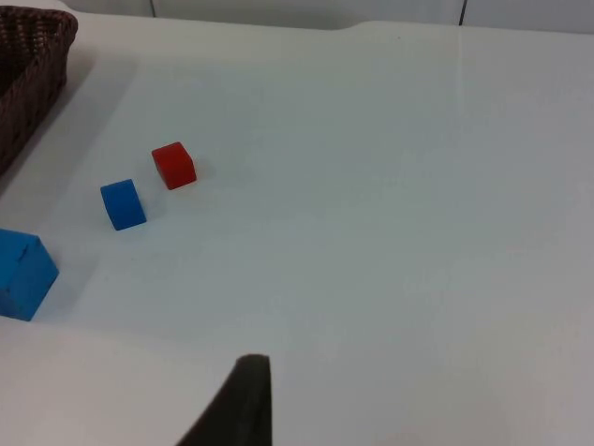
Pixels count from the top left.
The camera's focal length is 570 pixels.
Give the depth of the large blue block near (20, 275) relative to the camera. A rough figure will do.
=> Approximately 0.43 metres
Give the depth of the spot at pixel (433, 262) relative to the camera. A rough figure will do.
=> Approximately 0.48 metres
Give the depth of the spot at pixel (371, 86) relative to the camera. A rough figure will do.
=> Approximately 0.64 metres
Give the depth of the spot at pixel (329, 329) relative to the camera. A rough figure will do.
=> Approximately 0.44 metres
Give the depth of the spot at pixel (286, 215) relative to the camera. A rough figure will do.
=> Approximately 0.52 metres
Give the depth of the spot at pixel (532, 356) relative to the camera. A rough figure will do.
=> Approximately 0.42 metres
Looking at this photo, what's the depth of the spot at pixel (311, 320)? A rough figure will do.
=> Approximately 0.44 metres
